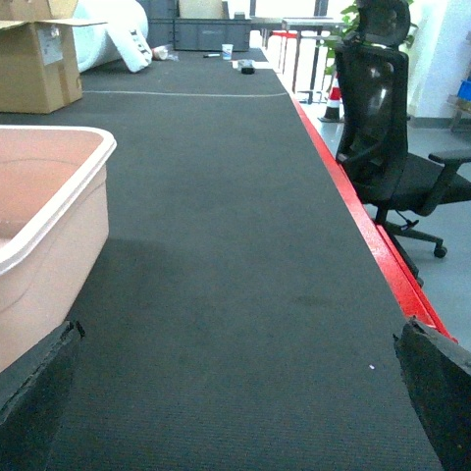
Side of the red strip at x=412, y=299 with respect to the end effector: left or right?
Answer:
right
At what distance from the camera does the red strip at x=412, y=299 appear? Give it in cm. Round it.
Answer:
45 centimeters
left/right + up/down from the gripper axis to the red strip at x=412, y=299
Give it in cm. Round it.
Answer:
23 centimeters right / 21 centimeters down
